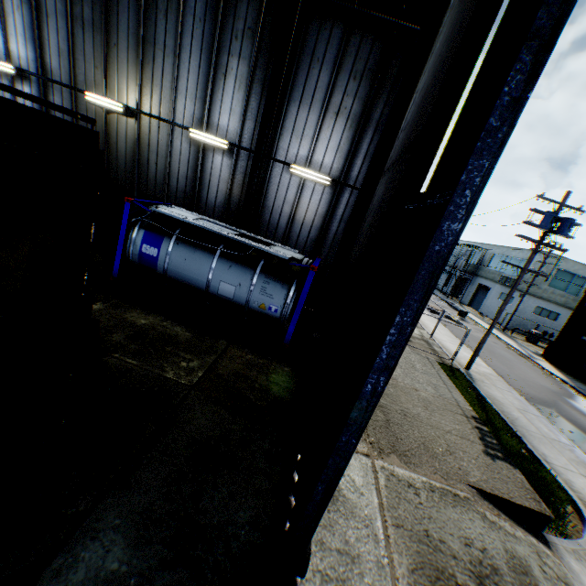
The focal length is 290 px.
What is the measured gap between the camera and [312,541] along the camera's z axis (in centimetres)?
445

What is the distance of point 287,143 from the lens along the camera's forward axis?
11.3 meters

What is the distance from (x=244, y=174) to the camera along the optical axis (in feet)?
39.9

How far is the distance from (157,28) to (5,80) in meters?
7.58

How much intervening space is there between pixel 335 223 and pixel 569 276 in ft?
122

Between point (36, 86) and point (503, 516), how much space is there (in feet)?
70.0

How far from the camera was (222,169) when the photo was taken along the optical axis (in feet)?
40.2

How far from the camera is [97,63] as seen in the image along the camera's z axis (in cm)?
1142

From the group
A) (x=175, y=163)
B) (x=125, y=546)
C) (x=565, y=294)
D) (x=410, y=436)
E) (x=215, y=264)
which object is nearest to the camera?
(x=125, y=546)

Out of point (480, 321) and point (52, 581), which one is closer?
point (52, 581)

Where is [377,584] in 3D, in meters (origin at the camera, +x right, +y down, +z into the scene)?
(1.21, 4.18, 4.20)

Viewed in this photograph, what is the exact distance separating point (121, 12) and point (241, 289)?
1092cm

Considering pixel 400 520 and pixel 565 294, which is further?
pixel 565 294

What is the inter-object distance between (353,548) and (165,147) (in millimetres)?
14207

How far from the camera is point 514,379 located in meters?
18.2

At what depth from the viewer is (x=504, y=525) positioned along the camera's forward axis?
6.25m

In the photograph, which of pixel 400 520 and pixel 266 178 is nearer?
pixel 400 520

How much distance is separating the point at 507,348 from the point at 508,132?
101ft

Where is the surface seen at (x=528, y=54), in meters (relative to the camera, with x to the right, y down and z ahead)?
(1.80, -1.82, 2.24)

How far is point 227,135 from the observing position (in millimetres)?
11633

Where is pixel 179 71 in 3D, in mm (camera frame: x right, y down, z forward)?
(-4245, -8302, 11000)

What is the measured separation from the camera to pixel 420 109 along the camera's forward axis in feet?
17.8

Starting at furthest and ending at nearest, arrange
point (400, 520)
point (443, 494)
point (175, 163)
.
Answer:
point (175, 163) → point (443, 494) → point (400, 520)
